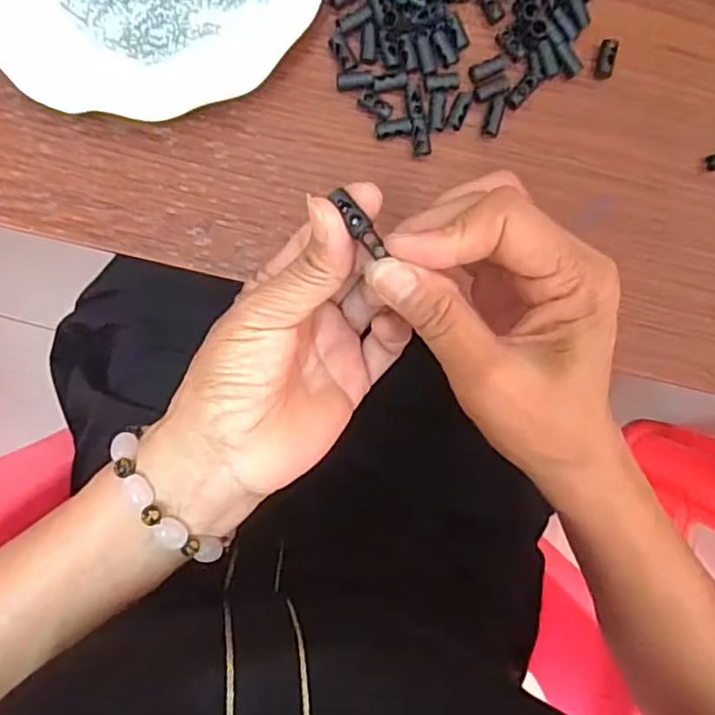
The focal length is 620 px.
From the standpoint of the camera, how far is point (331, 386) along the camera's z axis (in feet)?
0.904

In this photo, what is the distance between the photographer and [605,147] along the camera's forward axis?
1.129ft

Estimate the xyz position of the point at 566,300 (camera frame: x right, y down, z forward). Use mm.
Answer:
(72, -19, 212)

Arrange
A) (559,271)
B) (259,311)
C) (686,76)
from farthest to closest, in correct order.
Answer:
(686,76) → (259,311) → (559,271)

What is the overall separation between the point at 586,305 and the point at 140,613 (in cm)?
20.6

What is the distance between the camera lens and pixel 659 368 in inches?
13.70

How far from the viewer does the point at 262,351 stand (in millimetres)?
232

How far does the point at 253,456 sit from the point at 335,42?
0.217 meters

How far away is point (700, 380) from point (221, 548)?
276mm

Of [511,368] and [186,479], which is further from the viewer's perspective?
[186,479]

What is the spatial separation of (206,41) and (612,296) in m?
0.231

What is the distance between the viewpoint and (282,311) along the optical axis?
23.4 centimetres

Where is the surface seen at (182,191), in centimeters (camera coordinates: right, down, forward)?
(-9.3, -8.8, 32.8)

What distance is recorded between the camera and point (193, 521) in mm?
249

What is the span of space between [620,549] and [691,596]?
5.7cm

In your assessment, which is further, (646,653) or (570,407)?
(646,653)

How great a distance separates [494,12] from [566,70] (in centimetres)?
4.9

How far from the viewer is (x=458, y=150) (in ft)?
1.102

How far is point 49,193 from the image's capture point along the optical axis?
0.313 m

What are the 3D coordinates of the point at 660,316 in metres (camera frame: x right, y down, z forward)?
(0.169, -0.023, 0.345)

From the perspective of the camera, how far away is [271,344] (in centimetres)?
23.3

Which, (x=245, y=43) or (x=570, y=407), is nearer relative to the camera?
(x=570, y=407)

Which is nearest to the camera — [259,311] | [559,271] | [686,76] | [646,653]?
[559,271]
